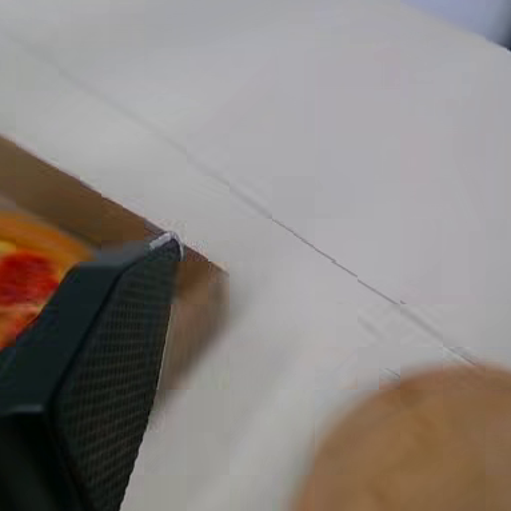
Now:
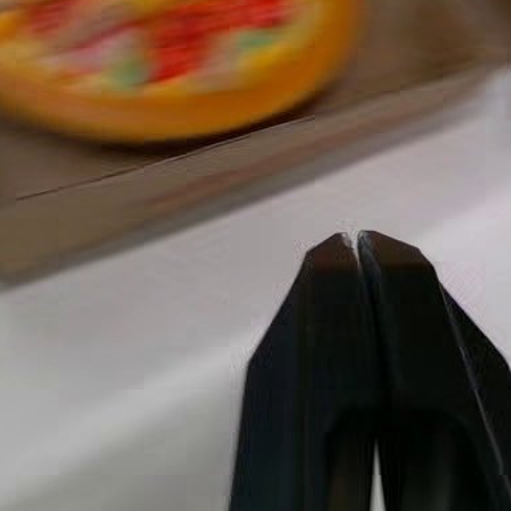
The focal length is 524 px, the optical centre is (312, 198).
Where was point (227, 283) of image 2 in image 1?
hidden
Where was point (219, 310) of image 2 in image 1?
hidden
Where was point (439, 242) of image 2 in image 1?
[259, 320]
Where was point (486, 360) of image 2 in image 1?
on the gripper
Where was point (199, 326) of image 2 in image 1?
hidden
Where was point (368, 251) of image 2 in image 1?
on the gripper
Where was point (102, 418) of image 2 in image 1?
out of view
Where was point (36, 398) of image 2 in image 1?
out of view
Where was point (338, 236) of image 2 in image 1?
on the gripper
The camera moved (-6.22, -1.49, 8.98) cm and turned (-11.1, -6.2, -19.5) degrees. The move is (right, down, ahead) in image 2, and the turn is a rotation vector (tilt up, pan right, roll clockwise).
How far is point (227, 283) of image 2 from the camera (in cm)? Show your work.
Match in image 1: hidden, so can't triangulate
Depth by eye ≈ 18.2 cm
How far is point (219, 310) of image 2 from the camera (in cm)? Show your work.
Match in image 1: hidden, so can't triangulate
Depth by eye ≈ 17.7 cm
